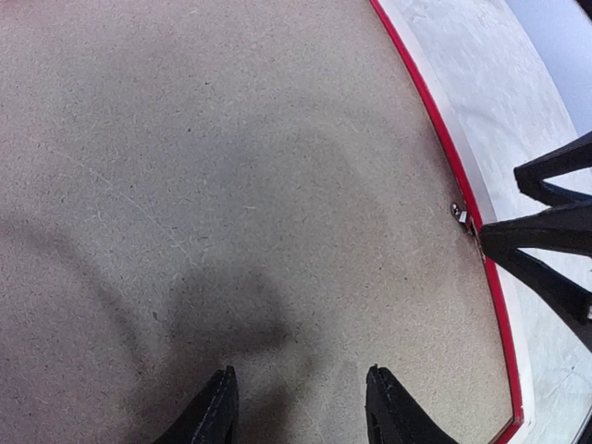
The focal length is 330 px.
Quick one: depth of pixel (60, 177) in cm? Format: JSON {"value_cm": 9}
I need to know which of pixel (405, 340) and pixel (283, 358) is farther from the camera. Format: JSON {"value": "pixel (405, 340)"}
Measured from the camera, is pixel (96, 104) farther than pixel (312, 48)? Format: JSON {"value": false}
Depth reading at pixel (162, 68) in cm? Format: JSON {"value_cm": 11}
